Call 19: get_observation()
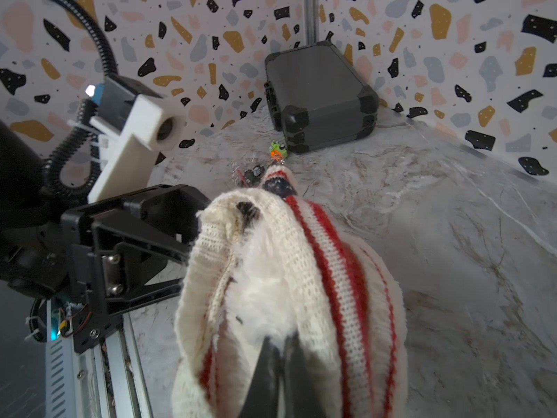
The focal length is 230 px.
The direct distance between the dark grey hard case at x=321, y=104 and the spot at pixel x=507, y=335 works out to 460 millimeters.
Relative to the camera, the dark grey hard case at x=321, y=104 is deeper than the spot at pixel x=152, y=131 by 340 millimeters.
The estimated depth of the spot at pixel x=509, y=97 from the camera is 435 millimeters.
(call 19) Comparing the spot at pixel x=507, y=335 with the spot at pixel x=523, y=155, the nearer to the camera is the spot at pixel x=507, y=335.
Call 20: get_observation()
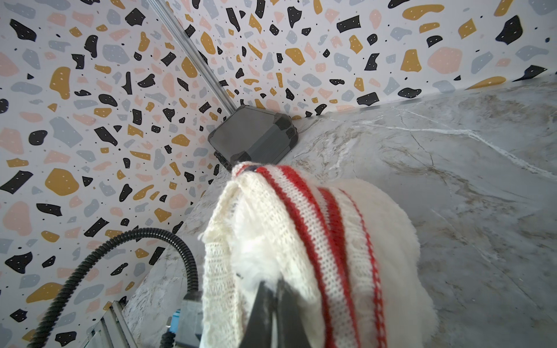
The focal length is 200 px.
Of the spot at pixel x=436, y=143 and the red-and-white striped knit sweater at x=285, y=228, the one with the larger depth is the spot at pixel x=436, y=143.
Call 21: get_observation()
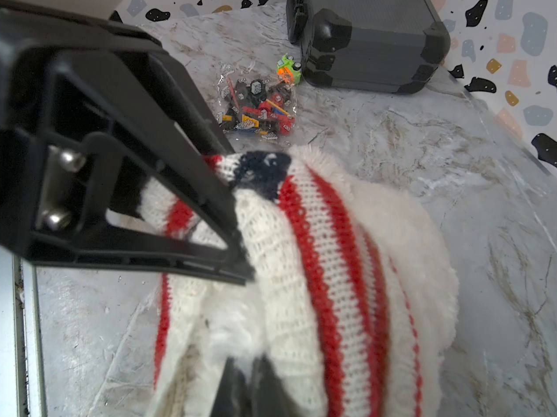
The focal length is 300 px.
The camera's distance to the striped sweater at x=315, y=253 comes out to 91 millimeters.
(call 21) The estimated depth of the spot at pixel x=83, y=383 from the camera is 263 millimeters.
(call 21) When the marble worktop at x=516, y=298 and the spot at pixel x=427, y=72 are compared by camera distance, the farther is the spot at pixel x=427, y=72.
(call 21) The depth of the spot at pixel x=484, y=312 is 376 millimeters.
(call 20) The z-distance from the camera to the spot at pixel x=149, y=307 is 493 millimeters.
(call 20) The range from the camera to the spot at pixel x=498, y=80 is 413 millimeters.
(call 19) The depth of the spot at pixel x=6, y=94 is 462 millimeters.
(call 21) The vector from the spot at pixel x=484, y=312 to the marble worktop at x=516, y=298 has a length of 51 millimeters.
